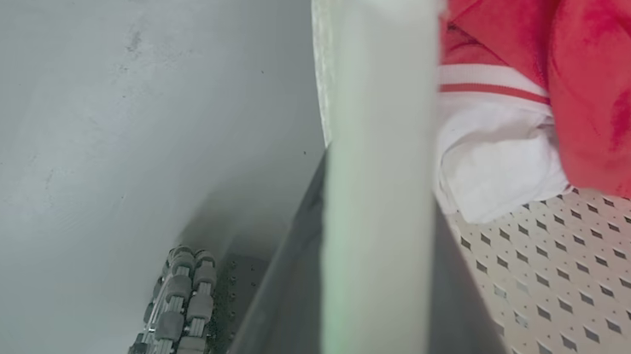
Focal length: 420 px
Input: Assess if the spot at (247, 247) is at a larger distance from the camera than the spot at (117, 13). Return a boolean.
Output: true
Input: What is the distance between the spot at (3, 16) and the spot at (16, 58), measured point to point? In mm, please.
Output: 39 mm
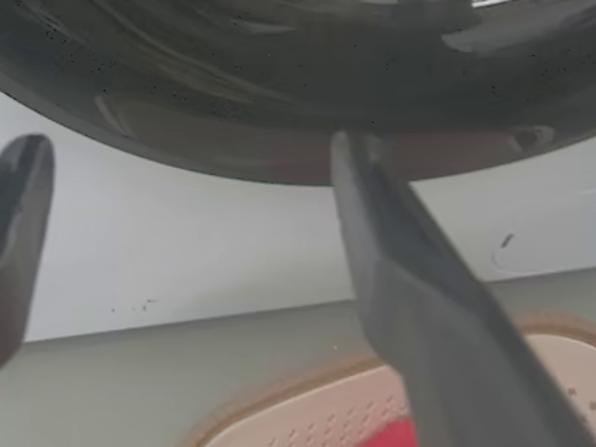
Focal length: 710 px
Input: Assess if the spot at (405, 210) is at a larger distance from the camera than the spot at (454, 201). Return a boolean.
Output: false
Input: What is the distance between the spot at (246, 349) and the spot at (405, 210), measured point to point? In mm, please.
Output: 507 mm
